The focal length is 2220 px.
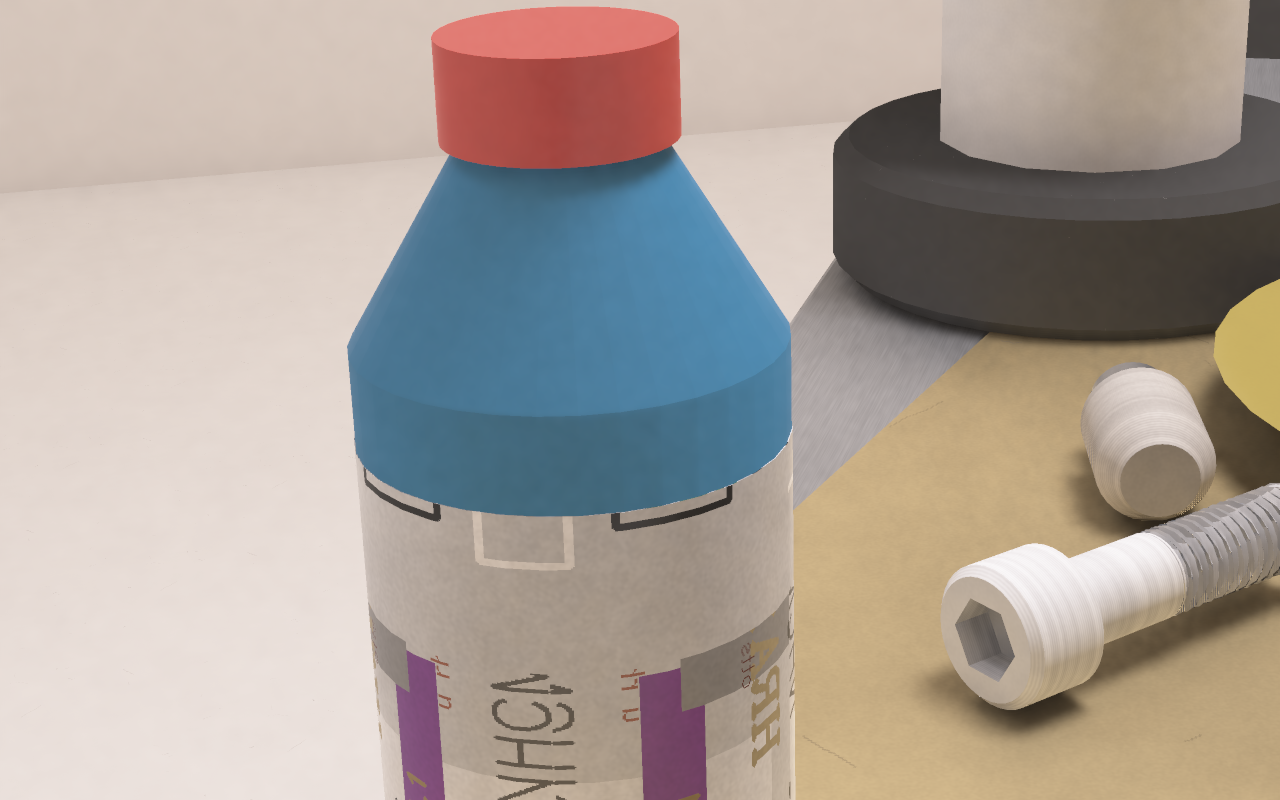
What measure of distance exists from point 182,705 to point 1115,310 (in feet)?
4.199

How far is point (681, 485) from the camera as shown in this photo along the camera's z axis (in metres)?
0.264

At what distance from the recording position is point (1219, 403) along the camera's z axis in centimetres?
49.1

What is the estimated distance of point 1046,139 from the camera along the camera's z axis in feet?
1.775

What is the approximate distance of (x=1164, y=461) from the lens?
423 millimetres

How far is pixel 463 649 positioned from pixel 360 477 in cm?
2.6

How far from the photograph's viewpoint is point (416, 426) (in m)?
0.264

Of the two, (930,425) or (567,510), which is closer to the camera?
(567,510)

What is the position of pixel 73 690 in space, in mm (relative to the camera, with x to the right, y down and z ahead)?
(-438, 225, 1719)

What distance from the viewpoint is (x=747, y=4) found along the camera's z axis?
3.184m

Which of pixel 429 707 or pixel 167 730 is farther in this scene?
pixel 167 730

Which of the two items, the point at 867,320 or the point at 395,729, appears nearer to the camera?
the point at 395,729

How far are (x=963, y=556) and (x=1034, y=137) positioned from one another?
15.5 cm

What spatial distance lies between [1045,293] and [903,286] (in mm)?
38

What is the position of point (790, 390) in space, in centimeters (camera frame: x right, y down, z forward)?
(1.9, -0.1, 28.2)

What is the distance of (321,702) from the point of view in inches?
66.48

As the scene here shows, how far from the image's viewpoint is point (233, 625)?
181.4cm
